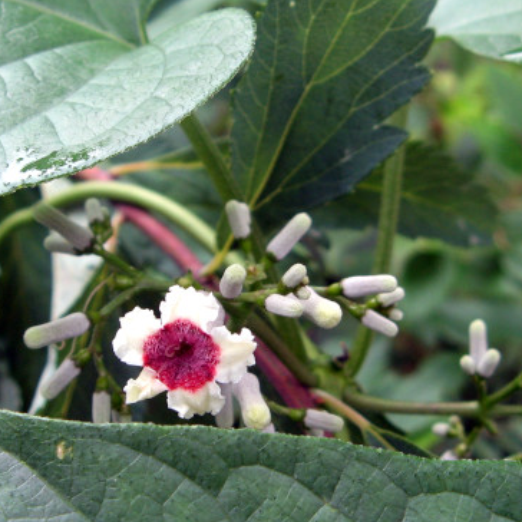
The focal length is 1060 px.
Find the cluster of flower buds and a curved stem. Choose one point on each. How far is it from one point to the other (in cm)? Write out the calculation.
Cluster of flower buds: pixel (306, 294), depth: about 6.9 cm
Curved stem: pixel (382, 247), depth: about 8.6 cm
Offset across the image: about 0.7 cm
Depth offset = 8.6 - 6.9 = 1.7 cm
Distance = sqrt(offset across the image^2 + depth offset^2) = sqrt(0.7^2 + 1.7^2) = 1.8 cm
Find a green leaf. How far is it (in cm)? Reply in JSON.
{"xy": [422, 200], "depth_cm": 9.6}
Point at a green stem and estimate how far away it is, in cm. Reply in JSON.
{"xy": [68, 201], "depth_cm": 8.7}
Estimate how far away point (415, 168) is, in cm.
9.4
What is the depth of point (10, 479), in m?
0.053
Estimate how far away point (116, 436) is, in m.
0.054
